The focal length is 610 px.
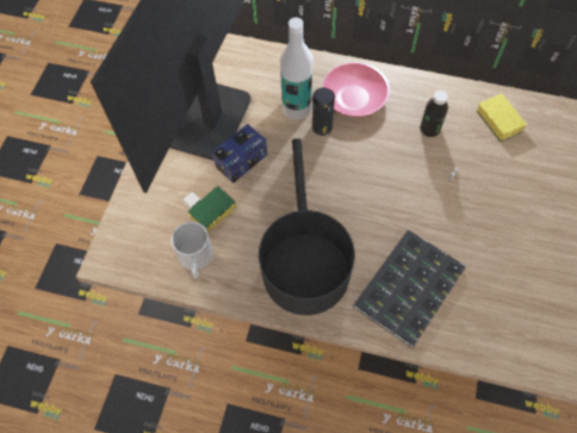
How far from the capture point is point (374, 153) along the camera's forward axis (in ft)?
4.929

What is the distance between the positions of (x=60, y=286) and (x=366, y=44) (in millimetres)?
1271

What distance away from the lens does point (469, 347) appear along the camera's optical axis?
1288mm

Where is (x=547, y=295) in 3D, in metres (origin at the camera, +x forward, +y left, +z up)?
(1.335, -0.566, -0.172)

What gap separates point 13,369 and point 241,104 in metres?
1.121

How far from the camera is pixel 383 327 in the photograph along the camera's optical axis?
51.56 inches

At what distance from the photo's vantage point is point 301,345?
1.949 meters

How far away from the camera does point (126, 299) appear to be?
2.026 meters

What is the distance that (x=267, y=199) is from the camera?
1451 mm

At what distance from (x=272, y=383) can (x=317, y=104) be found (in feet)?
3.017

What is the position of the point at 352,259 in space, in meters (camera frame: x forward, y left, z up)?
(1.286, -0.134, -0.090)

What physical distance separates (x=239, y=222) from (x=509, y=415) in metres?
1.058

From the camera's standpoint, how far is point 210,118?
1492 mm

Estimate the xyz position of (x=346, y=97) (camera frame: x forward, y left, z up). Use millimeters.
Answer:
(1574, -149, 308)

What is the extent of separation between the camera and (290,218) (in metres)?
1.325

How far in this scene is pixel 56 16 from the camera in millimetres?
2583

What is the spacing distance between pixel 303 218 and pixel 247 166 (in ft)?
0.722

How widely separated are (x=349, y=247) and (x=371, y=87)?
0.495 meters
